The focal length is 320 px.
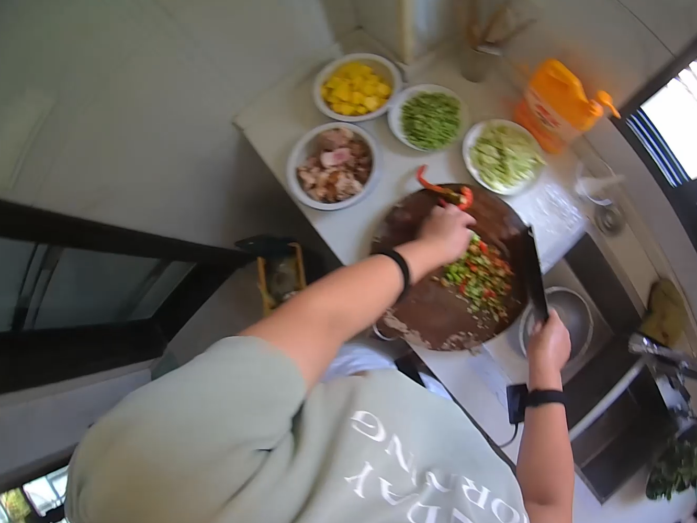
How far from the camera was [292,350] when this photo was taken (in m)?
0.305

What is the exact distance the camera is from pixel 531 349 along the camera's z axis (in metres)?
0.438

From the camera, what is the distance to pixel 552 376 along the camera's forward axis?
398mm

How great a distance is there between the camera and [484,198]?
593mm

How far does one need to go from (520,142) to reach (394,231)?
0.335 meters

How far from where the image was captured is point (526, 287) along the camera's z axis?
0.566 meters

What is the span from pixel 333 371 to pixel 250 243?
2.042 ft

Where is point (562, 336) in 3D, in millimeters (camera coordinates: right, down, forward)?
(341, 122, 425)

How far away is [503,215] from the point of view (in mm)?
585

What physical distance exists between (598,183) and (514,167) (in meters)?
0.210

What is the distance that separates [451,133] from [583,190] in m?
0.313

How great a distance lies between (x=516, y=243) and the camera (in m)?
0.580

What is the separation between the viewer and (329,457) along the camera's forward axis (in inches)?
7.77

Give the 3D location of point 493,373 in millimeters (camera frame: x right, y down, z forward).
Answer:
(301, 239, 603)

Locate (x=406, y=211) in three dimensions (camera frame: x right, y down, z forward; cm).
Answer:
(11.3, -9.9, 62.2)

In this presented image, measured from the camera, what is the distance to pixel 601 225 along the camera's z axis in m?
0.557

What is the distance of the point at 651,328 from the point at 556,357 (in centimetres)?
35.4

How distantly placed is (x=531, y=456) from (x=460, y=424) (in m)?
0.131
